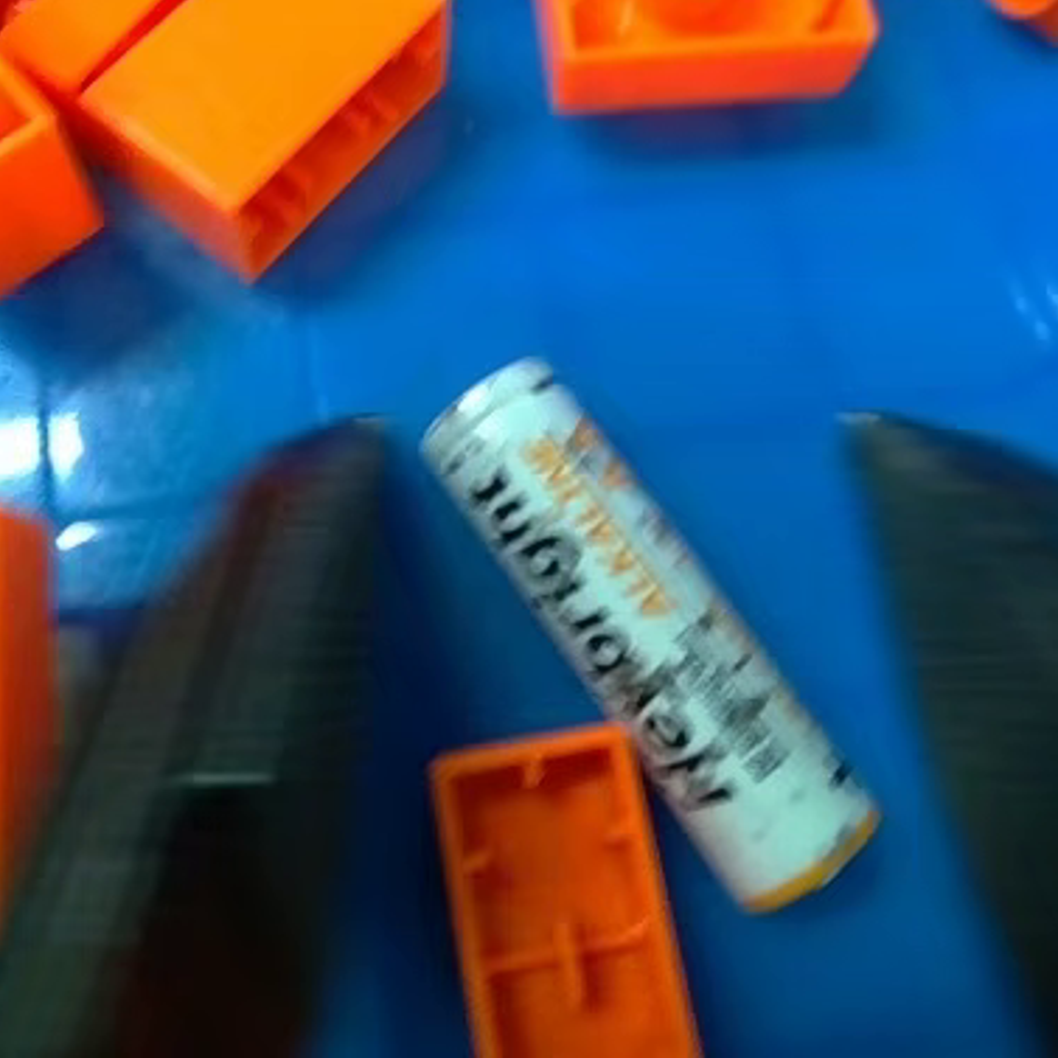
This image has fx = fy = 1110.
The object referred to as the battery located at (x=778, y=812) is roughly 50 millimetres long.
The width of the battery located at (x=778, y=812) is 14 millimetres.
